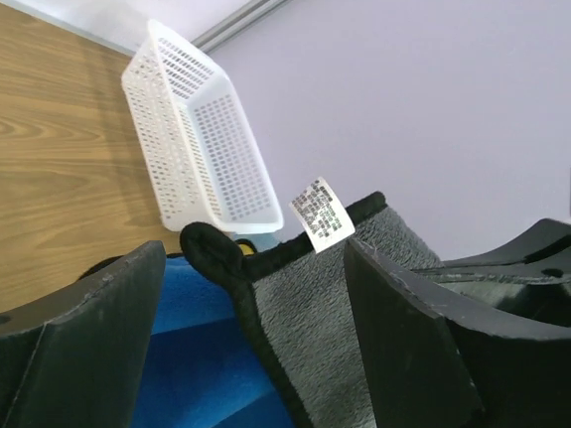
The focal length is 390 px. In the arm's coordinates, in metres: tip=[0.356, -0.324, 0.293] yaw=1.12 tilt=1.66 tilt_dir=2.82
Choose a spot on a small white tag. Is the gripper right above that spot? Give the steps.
Small white tag: at (327, 222)
Spot straight below the gripper: (203, 264)
Gap right in the image ≈ 0.026 m
Gap up in the image ≈ 0.020 m
Image right, in the arm's axes = (cos(yaw), sin(yaw)) = (cos(1.12), sin(1.12)) = (0.436, 0.900)
Image up, in the arm's axes = (-sin(yaw), cos(yaw)) = (-0.900, 0.436)
Move = gap right × image right + gap up × image up = 0.026 × (0.436, 0.900) + 0.020 × (-0.900, 0.436) = (-0.007, 0.032) m
New position = tip + move = (0.356, -0.324) + (-0.007, 0.032) = (0.349, -0.292) m
Distance to move = √((-0.007)² + 0.032²) = 0.033 m
Lined up (within 0.02 m)? 0.033 ≥ 0.02, so no
